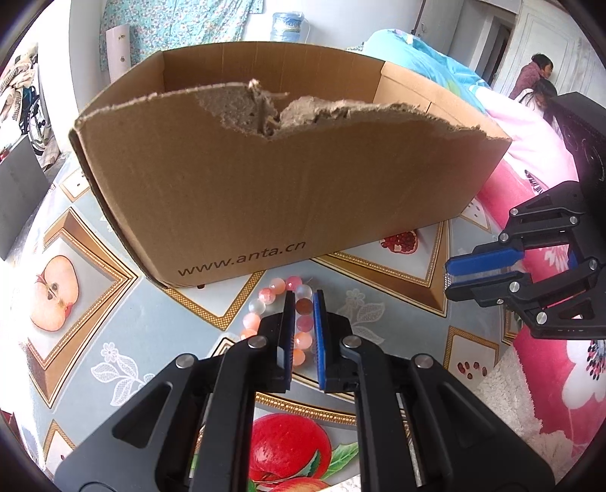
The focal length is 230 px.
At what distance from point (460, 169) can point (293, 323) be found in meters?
0.157

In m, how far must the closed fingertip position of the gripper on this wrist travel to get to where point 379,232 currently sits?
0.080

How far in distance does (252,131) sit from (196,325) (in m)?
0.109

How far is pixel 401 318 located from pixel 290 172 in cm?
12.1

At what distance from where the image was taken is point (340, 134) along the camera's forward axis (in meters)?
0.082

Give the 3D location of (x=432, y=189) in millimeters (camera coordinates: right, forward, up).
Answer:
(92, 146, 37)

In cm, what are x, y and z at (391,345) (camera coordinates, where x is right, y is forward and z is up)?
(5.6, 13.0, -6.7)

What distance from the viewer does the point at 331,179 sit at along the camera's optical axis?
0.334 ft

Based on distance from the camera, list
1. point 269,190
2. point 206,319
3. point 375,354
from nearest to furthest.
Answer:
point 375,354 → point 269,190 → point 206,319

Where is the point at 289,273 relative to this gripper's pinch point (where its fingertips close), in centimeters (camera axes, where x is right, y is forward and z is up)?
(-1.0, 2.1, 1.3)

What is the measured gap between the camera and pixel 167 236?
0.090m

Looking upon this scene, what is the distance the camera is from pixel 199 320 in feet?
0.398

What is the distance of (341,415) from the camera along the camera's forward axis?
100mm

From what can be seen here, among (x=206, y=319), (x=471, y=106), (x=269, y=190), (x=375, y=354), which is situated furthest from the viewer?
(x=471, y=106)

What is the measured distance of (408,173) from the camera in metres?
0.119

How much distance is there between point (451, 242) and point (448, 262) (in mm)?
74

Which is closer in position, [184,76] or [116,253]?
[116,253]

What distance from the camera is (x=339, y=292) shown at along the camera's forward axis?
5.86 inches

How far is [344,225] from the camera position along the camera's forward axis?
0.141 m

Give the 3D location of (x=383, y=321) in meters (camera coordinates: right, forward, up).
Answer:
(0.052, 0.140, -0.053)

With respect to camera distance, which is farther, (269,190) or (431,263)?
(431,263)

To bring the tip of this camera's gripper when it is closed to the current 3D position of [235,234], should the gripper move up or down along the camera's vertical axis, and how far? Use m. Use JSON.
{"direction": "up", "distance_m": 0.038}

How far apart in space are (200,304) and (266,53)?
0.268 meters

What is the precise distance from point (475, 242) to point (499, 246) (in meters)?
0.106

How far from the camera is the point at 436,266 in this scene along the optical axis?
0.177 meters

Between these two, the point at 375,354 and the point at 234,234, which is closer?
the point at 375,354

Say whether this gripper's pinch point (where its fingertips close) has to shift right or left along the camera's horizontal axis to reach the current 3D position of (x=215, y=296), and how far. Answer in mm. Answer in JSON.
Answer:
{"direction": "left", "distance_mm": 55}
